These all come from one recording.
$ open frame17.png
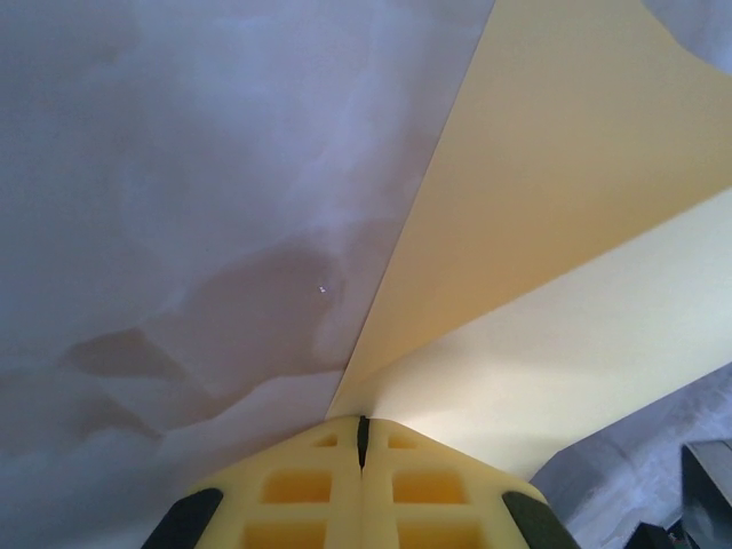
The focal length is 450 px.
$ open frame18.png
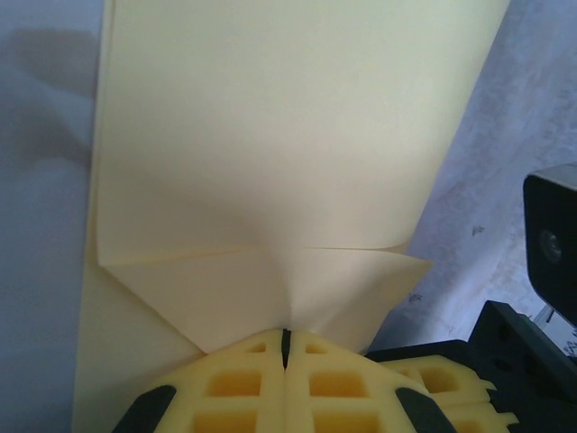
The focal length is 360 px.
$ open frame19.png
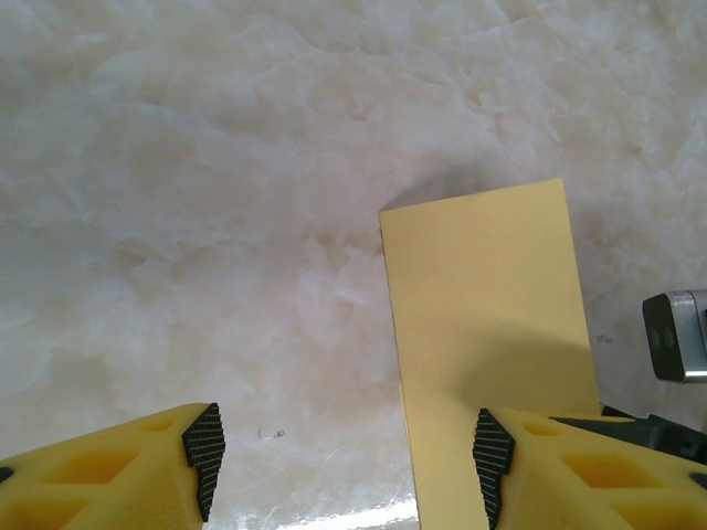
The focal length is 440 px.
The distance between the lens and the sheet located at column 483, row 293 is 23 centimetres.
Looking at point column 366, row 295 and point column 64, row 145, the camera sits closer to point column 64, row 145.
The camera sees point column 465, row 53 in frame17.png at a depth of 7 centimetres.
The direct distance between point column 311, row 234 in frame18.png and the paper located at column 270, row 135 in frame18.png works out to 3 centimetres.
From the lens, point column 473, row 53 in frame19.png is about 29 centimetres away.
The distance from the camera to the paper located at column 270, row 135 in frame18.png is 7 centimetres.
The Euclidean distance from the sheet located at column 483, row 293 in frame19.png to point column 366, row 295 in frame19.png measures 6 centimetres.
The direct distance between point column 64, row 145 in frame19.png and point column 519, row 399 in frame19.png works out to 25 centimetres.
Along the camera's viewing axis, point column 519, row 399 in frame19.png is 22 centimetres out.
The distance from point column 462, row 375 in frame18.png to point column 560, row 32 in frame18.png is 15 centimetres.
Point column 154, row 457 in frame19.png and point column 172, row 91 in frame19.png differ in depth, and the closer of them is point column 154, row 457 in frame19.png.
